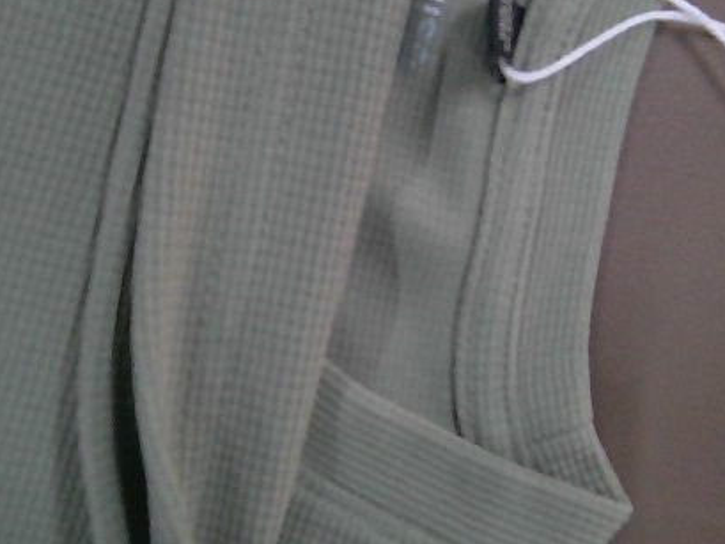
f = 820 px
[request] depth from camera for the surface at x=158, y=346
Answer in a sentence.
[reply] I'd estimate 137 millimeters.
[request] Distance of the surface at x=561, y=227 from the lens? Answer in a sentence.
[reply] The surface at x=561, y=227 sits about 156 millimeters away.
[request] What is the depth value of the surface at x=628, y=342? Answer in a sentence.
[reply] The depth is 163 millimeters.
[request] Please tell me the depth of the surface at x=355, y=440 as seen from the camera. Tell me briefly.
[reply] Roughly 149 millimeters from the viewpoint.
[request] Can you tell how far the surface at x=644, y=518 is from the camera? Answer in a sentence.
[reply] Its depth is about 168 millimeters.
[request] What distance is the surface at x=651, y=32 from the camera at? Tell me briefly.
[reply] Around 157 millimeters.
